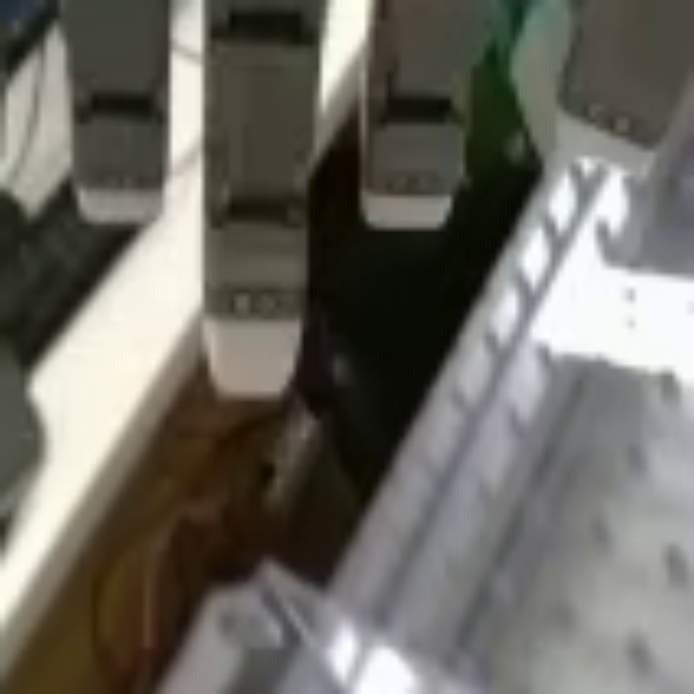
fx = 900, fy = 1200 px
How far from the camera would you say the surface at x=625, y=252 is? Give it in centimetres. About 37.0 cm
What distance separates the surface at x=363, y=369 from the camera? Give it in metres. About 1.079 m
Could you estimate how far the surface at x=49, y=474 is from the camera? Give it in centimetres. About 61.1 cm
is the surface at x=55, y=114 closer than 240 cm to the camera Yes
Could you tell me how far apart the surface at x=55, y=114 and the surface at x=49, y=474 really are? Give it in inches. About 19.1 in
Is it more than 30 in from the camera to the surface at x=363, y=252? Yes
